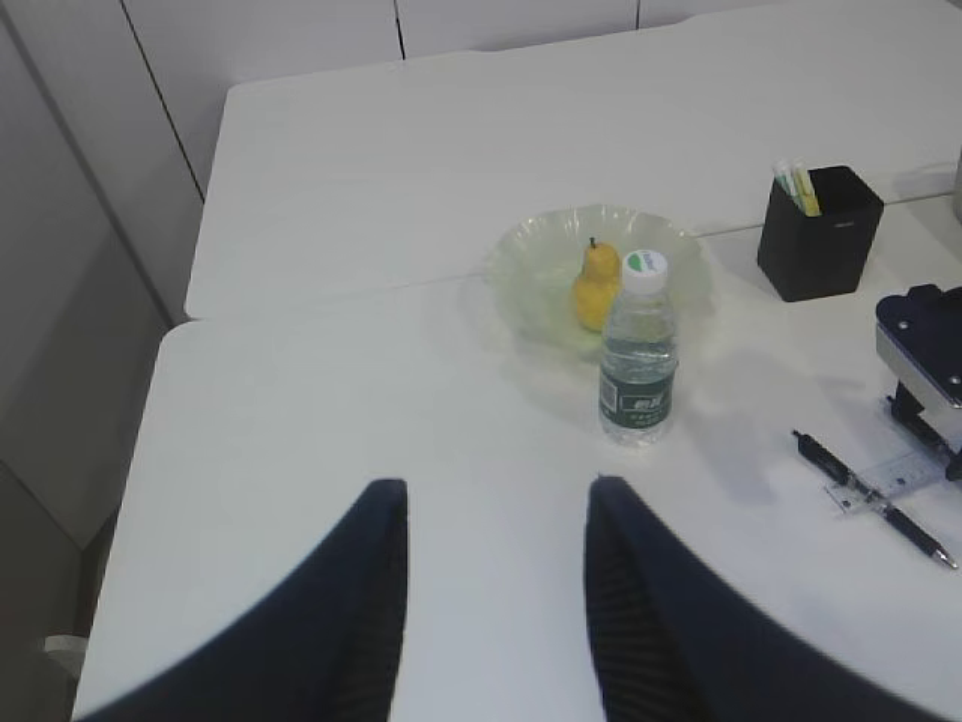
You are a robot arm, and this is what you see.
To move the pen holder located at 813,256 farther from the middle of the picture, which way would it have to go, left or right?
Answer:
Right
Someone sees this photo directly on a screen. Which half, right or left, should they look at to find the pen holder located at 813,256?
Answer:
Right
